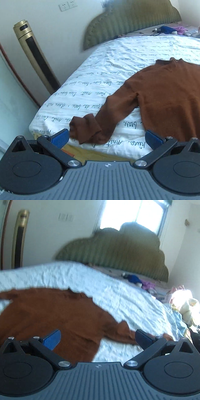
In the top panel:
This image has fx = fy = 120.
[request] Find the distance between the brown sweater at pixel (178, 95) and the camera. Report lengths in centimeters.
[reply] Roughly 30.3 centimeters.
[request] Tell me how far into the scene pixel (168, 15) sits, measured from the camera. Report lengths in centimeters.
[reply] Approximately 129.5 centimeters.
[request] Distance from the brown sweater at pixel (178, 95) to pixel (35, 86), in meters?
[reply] It's about 1.224 meters.
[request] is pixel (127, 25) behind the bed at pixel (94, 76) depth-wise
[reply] yes
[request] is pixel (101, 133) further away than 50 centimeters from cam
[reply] no
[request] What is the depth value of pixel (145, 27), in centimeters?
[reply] The depth is 126.2 centimeters.
